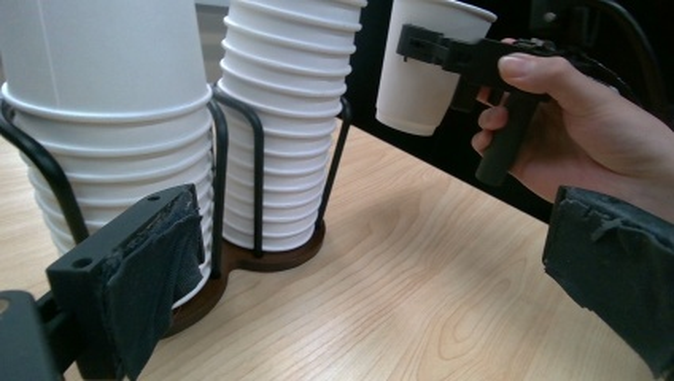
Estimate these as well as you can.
Is point <153, 318> more distant from the camera than 5 cm? Write 1 for yes and 0 for no.
Answer:
1
Estimate how far point <153, 318> lies from point <77, 124> in the physical scene. I need it in centimeters. A rough figure will do.
Answer:
11 cm
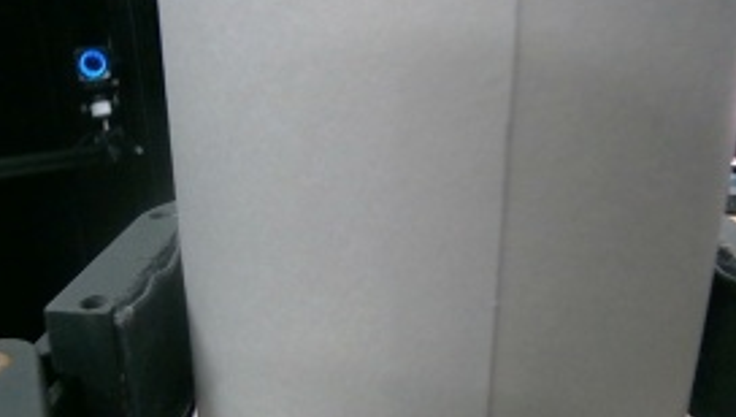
Is point <428, 399> more distant from the camera than 5 cm? Write 1 for yes and 0 for no.
Answer:
1
Estimate how far point <115, 223> lies from point <428, 399> in the physical scene. I need it in centimeters. A rough figure will do.
Answer:
148 cm
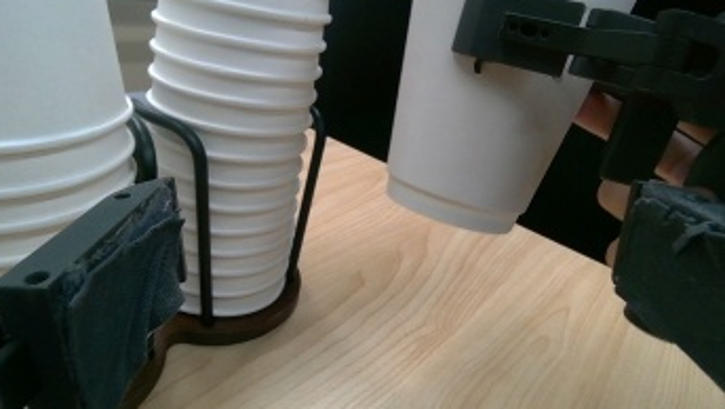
Is point <443, 308> more distant from the camera than 17 cm? Write 1 for yes and 0 for no.
Answer:
1
Estimate how far point <262, 216> lies from point <47, 104> in the physical scene. I need it in centimeters. A rough figure will do.
Answer:
12 cm
